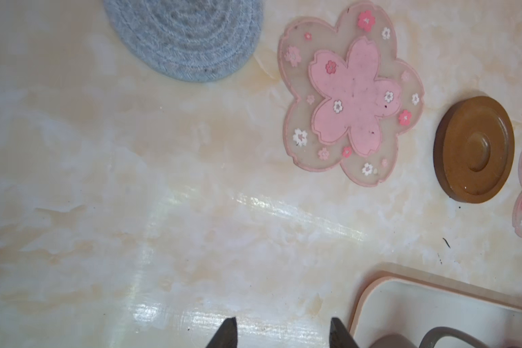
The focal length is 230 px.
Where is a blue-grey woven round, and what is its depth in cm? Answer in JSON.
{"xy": [194, 40], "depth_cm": 16.6}
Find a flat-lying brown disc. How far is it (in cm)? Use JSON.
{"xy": [473, 142], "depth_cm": 25.3}
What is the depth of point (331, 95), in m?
0.205
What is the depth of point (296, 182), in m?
0.203
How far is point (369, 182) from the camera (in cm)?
22.5
